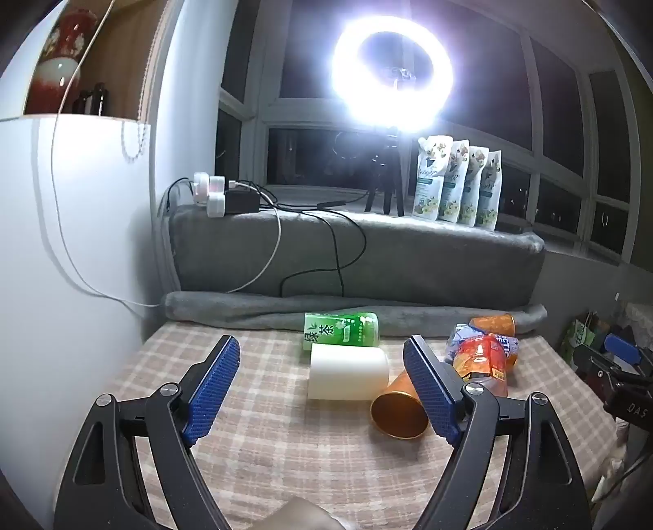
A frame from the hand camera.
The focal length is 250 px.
Input: What distance separates point (424,335) from the camera? Give it in cm. Reply in plain English.
Output: The range from the camera to point (424,335) is 42.6 centimeters.
Input: Tell me the distance from the viewpoint to point (260,453). Give it in cm. Reply in plain English.
Output: Along the camera's viewing axis, point (260,453) is 21.1 centimeters out.
Input: What's the range from the camera to point (415,354)? Give it in cm. Reply in plain English.
Output: Point (415,354) sits 9.3 centimeters from the camera.
Input: Would point (273,144) be farther from the viewpoint than point (465,277)?
Output: Yes.
Input: Distance of point (245,79) from the lens? Give it in cm. Reply in plain English.
Output: The estimated depth of point (245,79) from the camera is 86.2 centimeters.
Input: Estimate the real-world distance between point (465,277) and point (260,453). Give it in cm. Reply in plain English.
Output: Measured point to point, point (465,277) and point (260,453) are 45.7 centimeters apart.
Input: At what distance from the camera does point (351,213) appear? Give it in cm. Reply in plain English.
Output: The depth of point (351,213) is 43.9 centimeters.
